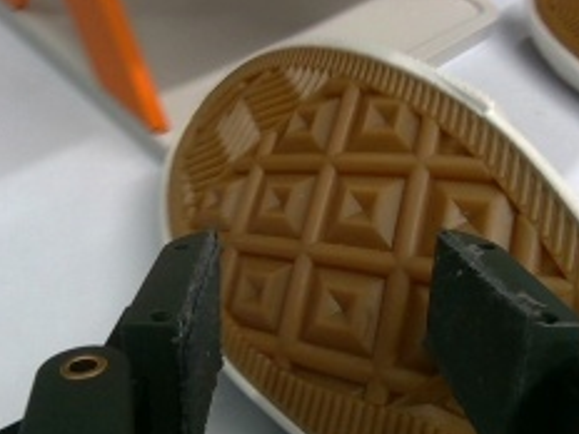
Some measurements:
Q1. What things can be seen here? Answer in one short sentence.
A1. A brown patterned shoe sole with a white edge, part of a similar item at the top right, an orange and light grey object behind, and two dark gripper fingers on a white surface.

Q2. Which one is less deep in the scene, the patterned sole near (350, 250) or pixel (88, 163)?
A2. the patterned sole near (350, 250)

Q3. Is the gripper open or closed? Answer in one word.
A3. Open

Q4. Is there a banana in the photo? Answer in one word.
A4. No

